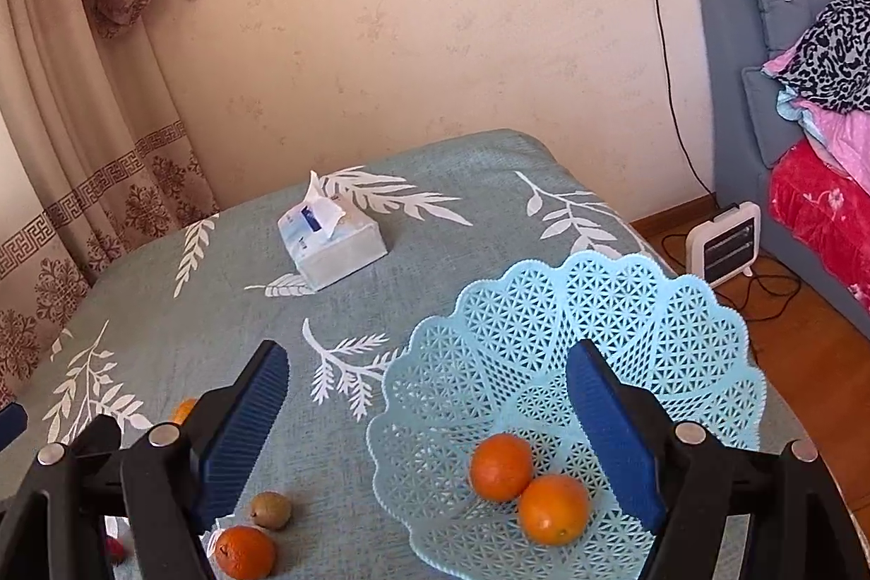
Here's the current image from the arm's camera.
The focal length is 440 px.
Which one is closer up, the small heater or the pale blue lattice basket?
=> pale blue lattice basket
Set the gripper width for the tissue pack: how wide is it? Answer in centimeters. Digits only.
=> 8.8
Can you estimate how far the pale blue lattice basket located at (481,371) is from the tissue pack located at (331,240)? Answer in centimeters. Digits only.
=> 21.8
